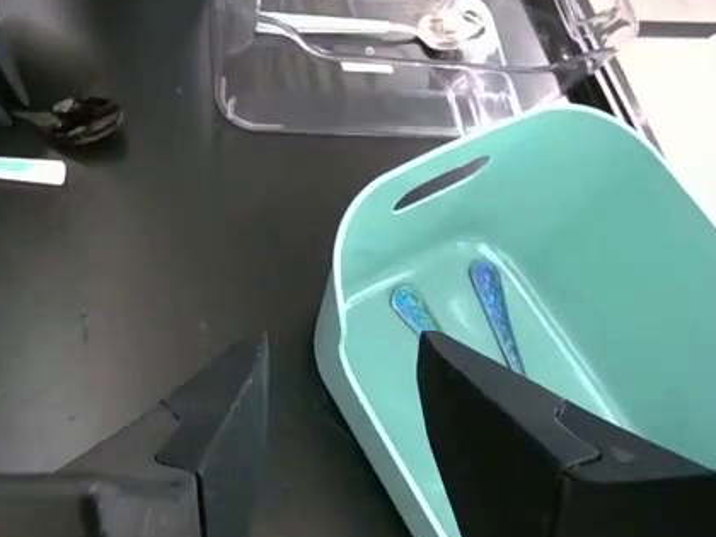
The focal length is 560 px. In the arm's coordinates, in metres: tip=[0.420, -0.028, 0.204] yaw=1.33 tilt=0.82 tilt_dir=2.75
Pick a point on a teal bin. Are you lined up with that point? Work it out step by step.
Teal bin: at (660, 338)
Going straight down, the gripper lands at: (261, 463)
Offset right in the picture ~ 0.212 m
Offset up in the picture ~ 0.062 m
Picture right, in the arm's axes = (cos(yaw), sin(yaw)) = (cos(1.33), sin(1.33)) = (0.238, 0.971)
Picture up, in the arm's axes = (-sin(yaw), cos(yaw)) = (-0.971, 0.238)
Move = offset right * picture right + offset up * picture up = 0.212 * (0.238, 0.971) + 0.062 * (-0.971, 0.238) = (-0.010, 0.221) m
Goal = tip + move = (0.420, -0.028) + (-0.010, 0.221) = (0.410, 0.193) m
Length of the move = sqrt((-0.010)**2 + 0.221**2) = 0.221 m
Lined up (within 0.02 m)? 0.221 >= 0.02, so no
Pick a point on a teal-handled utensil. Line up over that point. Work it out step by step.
Teal-handled utensil: at (486, 280)
Going straight down, the gripper lands at: (261, 463)
Offset right in the picture ~ 0.141 m
Offset up in the picture ~ 0.113 m
Picture right, in the arm's axes = (cos(yaw), sin(yaw)) = (cos(1.33), sin(1.33)) = (0.238, 0.971)
Picture up, in the arm's axes = (-sin(yaw), cos(yaw)) = (-0.971, 0.238)
Move = offset right * picture right + offset up * picture up = 0.141 * (0.238, 0.971) + 0.113 * (-0.971, 0.238) = (-0.076, 0.164) m
Goal = tip + move = (0.420, -0.028) + (-0.076, 0.164) = (0.344, 0.136) m
Length of the move = sqrt((-0.076)**2 + 0.164**2) = 0.181 m
Lined up already (within 0.02 m)? 0.181 >= 0.02, so no
